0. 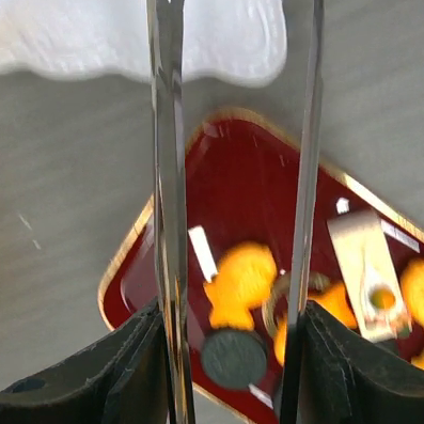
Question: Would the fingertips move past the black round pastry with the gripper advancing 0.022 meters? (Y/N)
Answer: N

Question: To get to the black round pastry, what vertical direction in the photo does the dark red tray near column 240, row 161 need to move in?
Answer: down

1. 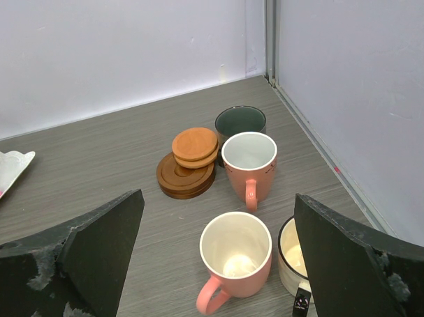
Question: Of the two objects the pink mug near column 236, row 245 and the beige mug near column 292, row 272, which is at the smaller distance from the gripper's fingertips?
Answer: the beige mug

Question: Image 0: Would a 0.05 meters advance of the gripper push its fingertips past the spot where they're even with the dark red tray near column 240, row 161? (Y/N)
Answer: N

